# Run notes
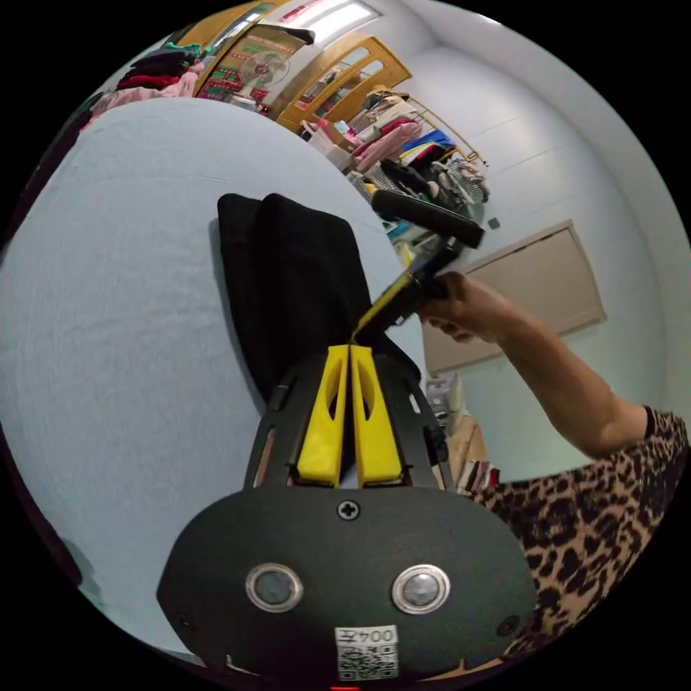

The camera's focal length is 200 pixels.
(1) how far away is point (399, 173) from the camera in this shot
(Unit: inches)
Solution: 47.3
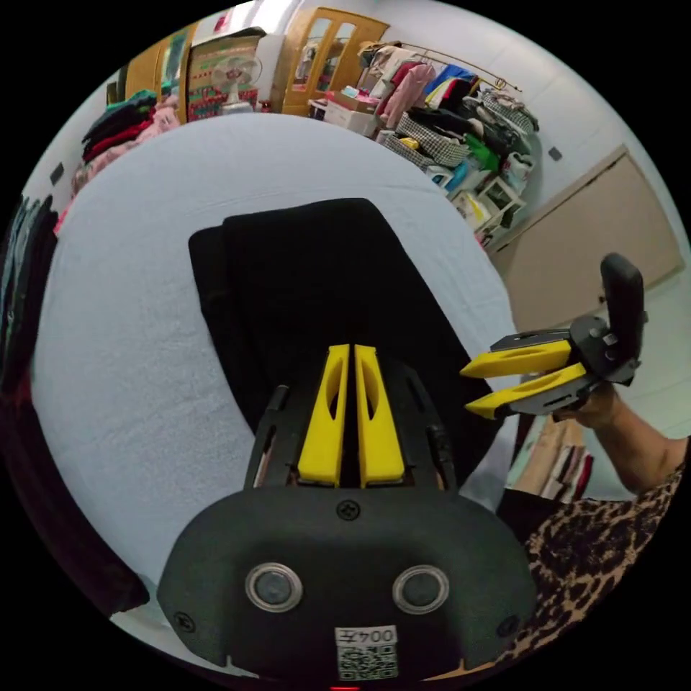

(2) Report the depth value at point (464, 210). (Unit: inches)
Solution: 53.3
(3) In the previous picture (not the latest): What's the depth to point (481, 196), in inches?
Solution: 54.1
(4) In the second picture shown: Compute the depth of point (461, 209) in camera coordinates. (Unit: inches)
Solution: 53.8
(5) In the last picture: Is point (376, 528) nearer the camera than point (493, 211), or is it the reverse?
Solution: point (376, 528)
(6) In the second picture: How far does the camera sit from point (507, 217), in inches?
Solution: 48.0
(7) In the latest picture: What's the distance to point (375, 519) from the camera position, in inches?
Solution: 1.7
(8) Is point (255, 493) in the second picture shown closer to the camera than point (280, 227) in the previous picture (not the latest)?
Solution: yes
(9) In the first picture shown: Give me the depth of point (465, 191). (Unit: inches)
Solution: 53.2
